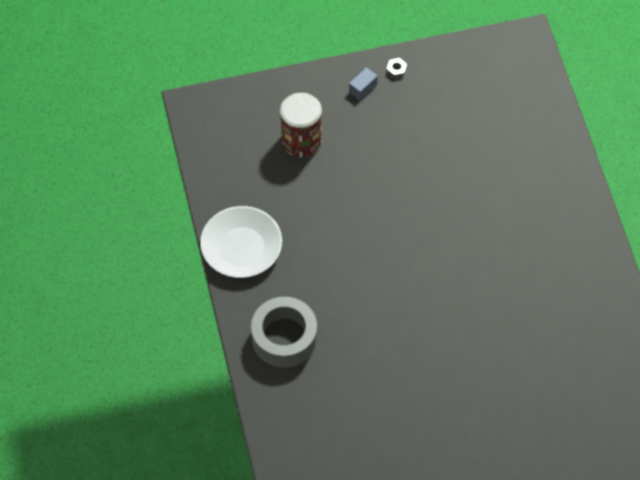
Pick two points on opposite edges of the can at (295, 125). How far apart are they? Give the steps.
Actual span ≈ 7.2 cm
Edge pixels: (281, 125), (321, 125)
Span in pixels = 321 - 281 = 40 px
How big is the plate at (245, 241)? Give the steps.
Actual span ≈ 14.3 cm
Edge pixels: (201, 241), (281, 241)
Span in pixels = 281 - 201 = 80 px
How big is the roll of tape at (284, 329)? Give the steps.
Actual span ≈ 12.2 cm
Edge pixels: (284, 297), (284, 367)
Span in pixels = 367 - 297 = 70 px
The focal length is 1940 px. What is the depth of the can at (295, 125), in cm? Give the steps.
Distance from the camera = focal length · actual span / span in pixels = 1940 · 7.2 / 40 = 349.2 cm
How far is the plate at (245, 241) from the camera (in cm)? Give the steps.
Distance from the camera = focal length · actual span / span in pixels = 1940 · 14.3 / 80 = 346.8 cm
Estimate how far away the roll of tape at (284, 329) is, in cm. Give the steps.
Distance from the camera = focal length · actual span / span in pixels = 1940 · 12.2 / 70 = 338.1 cm
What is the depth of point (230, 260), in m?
3.47
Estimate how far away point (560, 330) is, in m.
3.40
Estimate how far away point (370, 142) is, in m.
3.59
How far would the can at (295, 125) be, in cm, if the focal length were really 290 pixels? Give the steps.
Distance from the camera = focal length · actual span / span in pixels = 290 · 7.2 / 40 = 52.2 cm
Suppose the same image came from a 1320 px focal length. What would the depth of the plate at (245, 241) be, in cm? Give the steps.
Distance from the camera = focal length · actual span / span in pixels = 1320 · 14.3 / 80 = 235.9 cm
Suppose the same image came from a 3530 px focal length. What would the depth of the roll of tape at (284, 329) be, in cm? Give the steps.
Distance from the camera = focal length · actual span / span in pixels = 3530 · 12.2 / 70 = 615.2 cm
